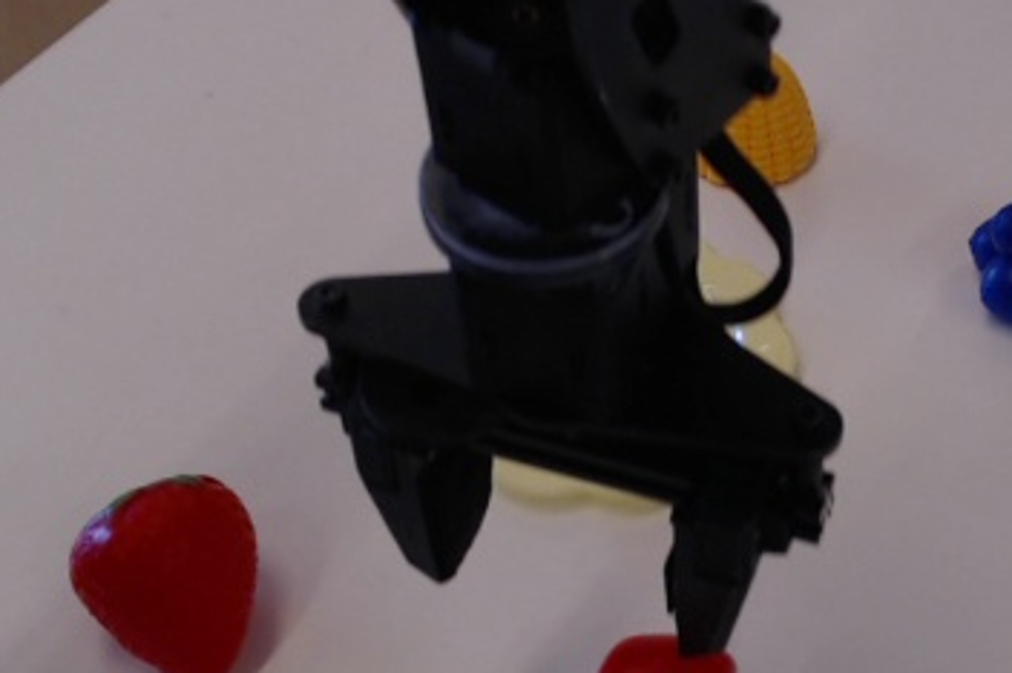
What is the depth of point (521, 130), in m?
0.254
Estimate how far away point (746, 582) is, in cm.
32.1
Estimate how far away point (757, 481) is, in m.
0.311
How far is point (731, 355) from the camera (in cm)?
31.4
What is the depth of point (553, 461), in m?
0.329
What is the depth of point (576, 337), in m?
0.289
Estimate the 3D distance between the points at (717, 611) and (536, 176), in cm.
10.7
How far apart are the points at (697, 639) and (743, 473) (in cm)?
4.8
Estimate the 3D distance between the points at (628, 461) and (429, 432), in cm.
4.0
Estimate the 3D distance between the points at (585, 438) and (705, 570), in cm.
3.3
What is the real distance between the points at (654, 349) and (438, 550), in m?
0.071
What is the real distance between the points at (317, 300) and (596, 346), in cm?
6.4
